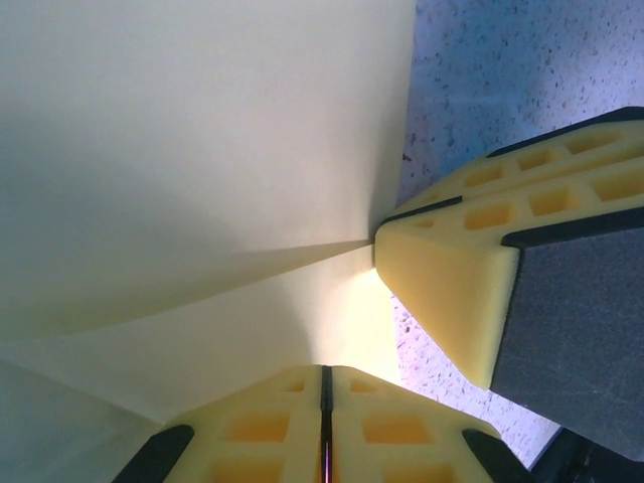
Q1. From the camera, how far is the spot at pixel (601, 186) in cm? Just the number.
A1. 7

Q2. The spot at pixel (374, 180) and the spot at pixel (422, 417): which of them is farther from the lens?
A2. spot at pixel (374, 180)

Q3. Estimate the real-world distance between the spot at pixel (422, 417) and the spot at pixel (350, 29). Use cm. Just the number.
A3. 8

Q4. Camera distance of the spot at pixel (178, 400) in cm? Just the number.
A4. 8

